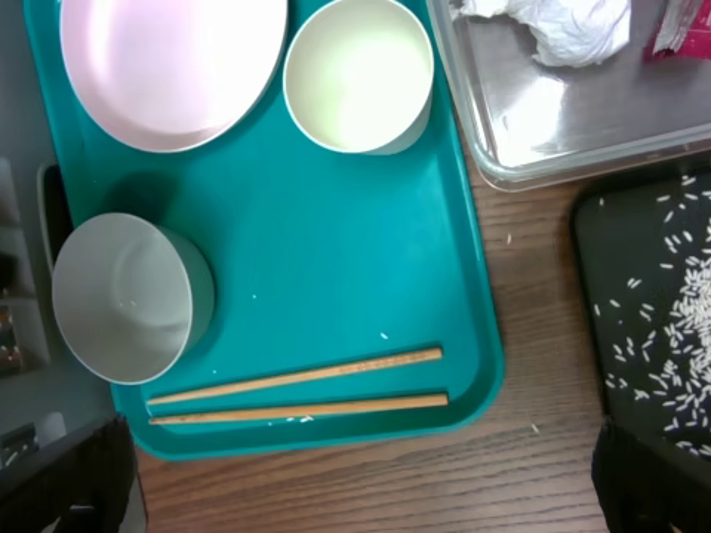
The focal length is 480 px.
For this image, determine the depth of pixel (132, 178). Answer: Around 37.9cm.
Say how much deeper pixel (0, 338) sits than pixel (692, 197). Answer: By about 5.7cm.
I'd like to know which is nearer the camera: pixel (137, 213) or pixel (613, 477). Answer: The closer one is pixel (613, 477).
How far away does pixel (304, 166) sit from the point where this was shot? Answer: Approximately 33.8cm.
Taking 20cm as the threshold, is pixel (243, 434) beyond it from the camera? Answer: yes
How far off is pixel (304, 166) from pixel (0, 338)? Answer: Straight line: 23.8cm.
